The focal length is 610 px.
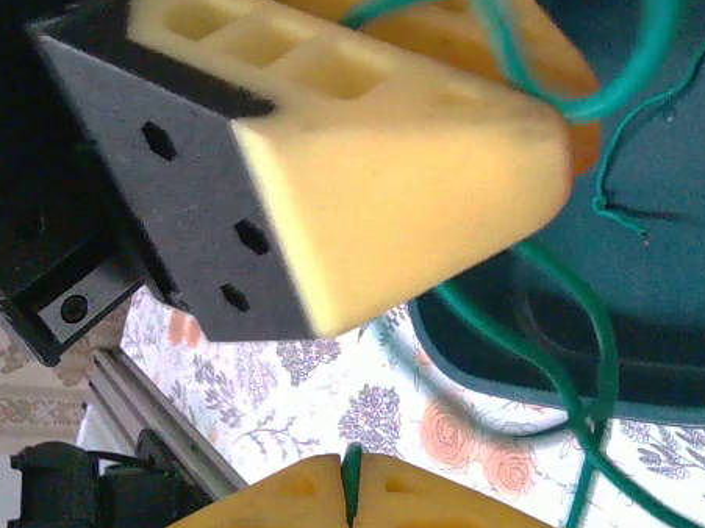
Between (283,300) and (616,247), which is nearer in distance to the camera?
(283,300)

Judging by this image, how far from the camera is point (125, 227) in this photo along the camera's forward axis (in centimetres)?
11.4

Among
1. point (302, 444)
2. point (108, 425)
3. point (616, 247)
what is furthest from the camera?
point (108, 425)

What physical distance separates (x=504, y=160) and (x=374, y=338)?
0.307 m

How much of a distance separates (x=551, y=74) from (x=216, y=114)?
0.148ft

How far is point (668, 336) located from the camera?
0.789 ft

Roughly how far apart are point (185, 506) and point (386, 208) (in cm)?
49.0

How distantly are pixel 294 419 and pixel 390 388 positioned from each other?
0.098 metres

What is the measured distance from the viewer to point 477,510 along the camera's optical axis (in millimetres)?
72

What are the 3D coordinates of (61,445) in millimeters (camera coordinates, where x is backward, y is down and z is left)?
(-468, 141, 225)

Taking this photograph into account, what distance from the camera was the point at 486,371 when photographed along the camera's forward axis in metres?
0.233

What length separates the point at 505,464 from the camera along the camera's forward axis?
28.8 centimetres

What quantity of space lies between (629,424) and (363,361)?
0.550ft

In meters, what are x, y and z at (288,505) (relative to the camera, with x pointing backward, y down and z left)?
(-0.074, 0.029, 0.008)

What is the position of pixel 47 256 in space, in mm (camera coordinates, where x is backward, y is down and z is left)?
(-106, -1, 54)

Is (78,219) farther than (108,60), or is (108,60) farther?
(78,219)

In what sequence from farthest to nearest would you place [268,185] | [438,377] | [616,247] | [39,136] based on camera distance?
[438,377] > [616,247] > [39,136] > [268,185]

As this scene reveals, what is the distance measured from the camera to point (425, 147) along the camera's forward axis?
70mm

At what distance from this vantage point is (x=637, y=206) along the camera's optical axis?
0.258 meters

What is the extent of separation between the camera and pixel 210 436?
1.673ft

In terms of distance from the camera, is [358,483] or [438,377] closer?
[358,483]

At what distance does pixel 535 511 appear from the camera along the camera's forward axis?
27.3 cm

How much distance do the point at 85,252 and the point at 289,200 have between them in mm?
64
